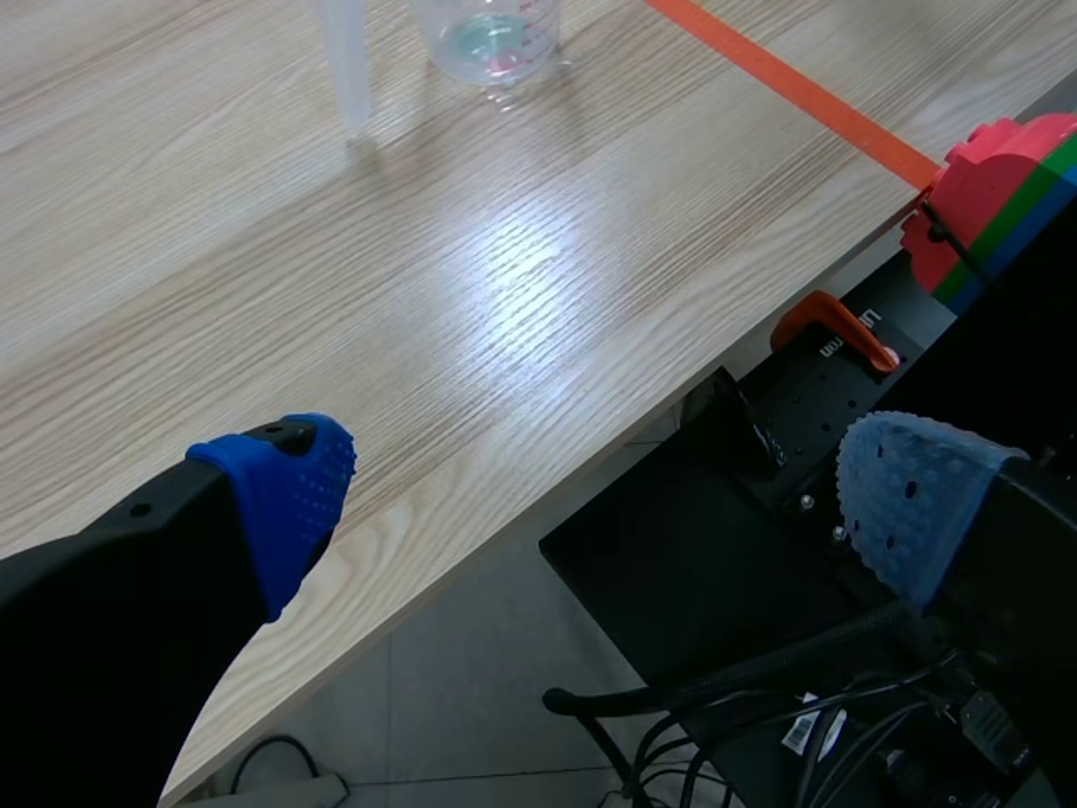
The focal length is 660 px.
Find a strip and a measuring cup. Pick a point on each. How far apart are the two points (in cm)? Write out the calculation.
Strip: at (850, 125), depth: about 33.4 cm
Measuring cup: at (480, 41), depth: about 33.1 cm
Gap in the image plane: about 19.3 cm
Depth gap = 33.4 - 33.1 = 0.3 cm
Total distance = sqrt(gap in the image plane^2 + depth gap^2) = sqrt(19.3^2 + 0.3^2) = 19.3 cm
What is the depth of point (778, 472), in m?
0.487
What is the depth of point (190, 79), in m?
0.376
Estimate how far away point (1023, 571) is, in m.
0.078
